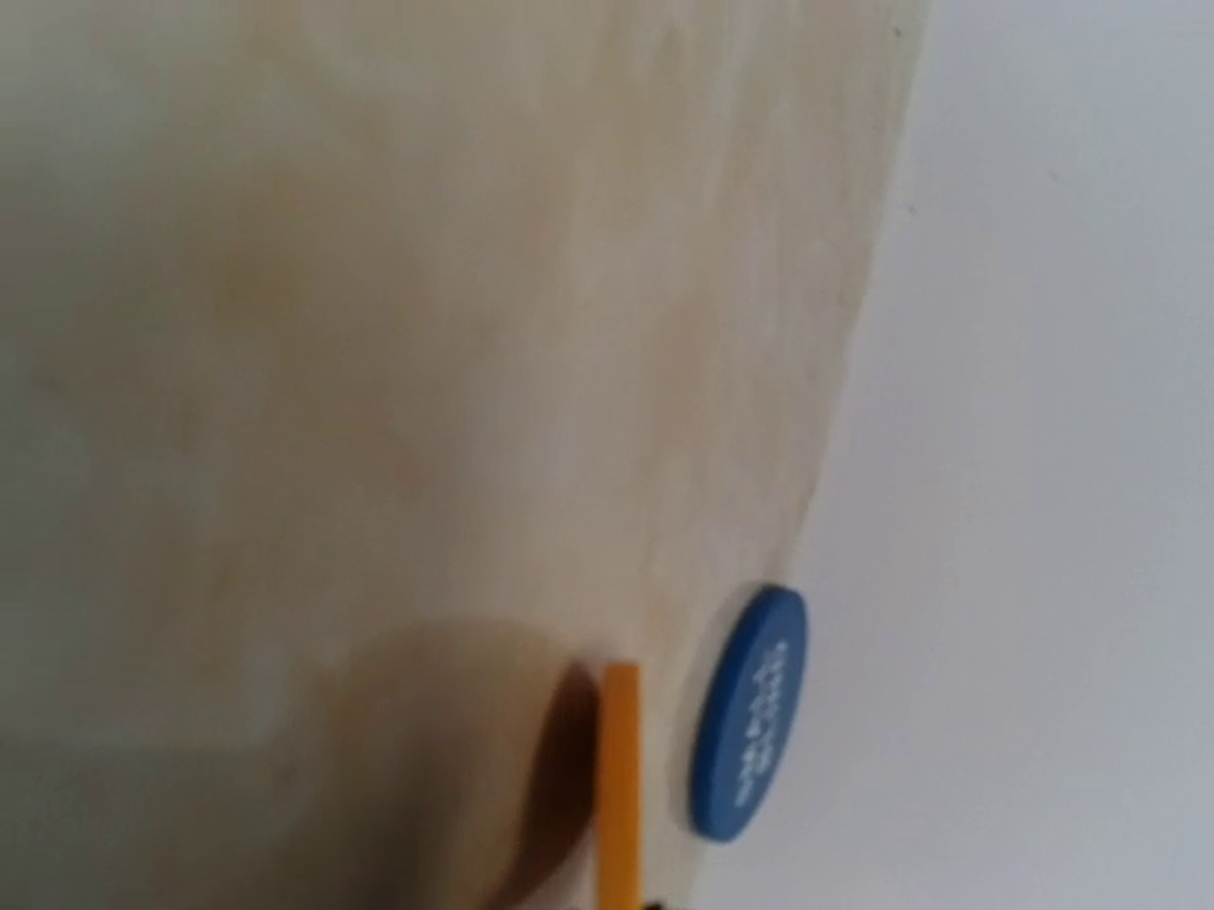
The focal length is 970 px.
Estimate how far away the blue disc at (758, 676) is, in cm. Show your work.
Real size ≈ 4.5 cm
Edge pixels: (713, 838), (784, 588)
Apparent size = √((784 - 713)² + (838 - 588)²) = 260 px
Distance = focal length · real size / apparent size = 970 · 4.5 / 260 = 16.8 cm
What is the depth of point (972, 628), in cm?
19.4
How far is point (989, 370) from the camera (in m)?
0.209
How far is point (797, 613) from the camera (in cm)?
17.7
